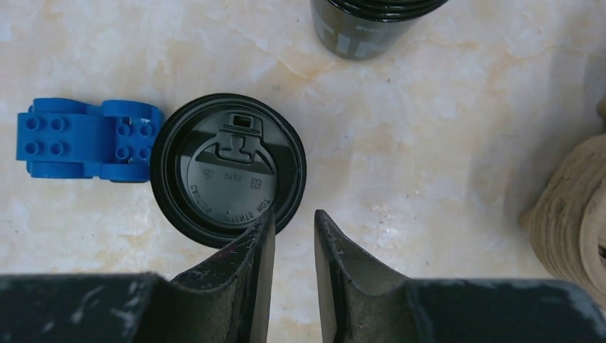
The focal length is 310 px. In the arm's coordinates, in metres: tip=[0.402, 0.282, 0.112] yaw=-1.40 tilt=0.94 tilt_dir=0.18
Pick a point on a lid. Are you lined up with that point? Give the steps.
Lid: pixel (228, 167)
Where the gripper would land if it went straight down: (297, 212)
Error right in the picture ≈ -0.043 m
Error up in the picture ≈ 0.027 m
Picture right, in the arm's axes = (cos(yaw), sin(yaw)) = (cos(-1.40), sin(-1.40)) = (0.170, -0.985)
Picture up, in the arm's axes = (-sin(yaw), cos(yaw)) = (0.985, 0.170)
Move = error right × picture right + error up × picture up = -0.043 × (0.170, -0.985) + 0.027 × (0.985, 0.170) = (0.019, 0.047) m
Target = tip + move = (0.402, 0.282) + (0.019, 0.047) = (0.421, 0.329) m
Length of the move = √(0.019² + 0.047²) = 0.051 m
Lined up (within 0.02 m)? 0.051 ≥ 0.02, so no
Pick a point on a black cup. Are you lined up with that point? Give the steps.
Black cup: pixel (360, 26)
Where the gripper would land if it went straight down: (297, 212)
Error right in the picture ≈ 0.034 m
Error up in the picture ≈ 0.098 m
Picture right, in the arm's axes = (cos(yaw), sin(yaw)) = (cos(-1.40), sin(-1.40)) = (0.170, -0.985)
Picture up, in the arm's axes = (-sin(yaw), cos(yaw)) = (0.985, 0.170)
Move = error right × picture right + error up × picture up = 0.034 × (0.170, -0.985) + 0.098 × (0.985, 0.170) = (0.102, -0.017) m
Target = tip + move = (0.402, 0.282) + (0.102, -0.017) = (0.504, 0.265) m
Length of the move = √(0.102² + (-0.017)²) = 0.103 m
Lined up (within 0.02 m)? 0.103 ≥ 0.02, so no
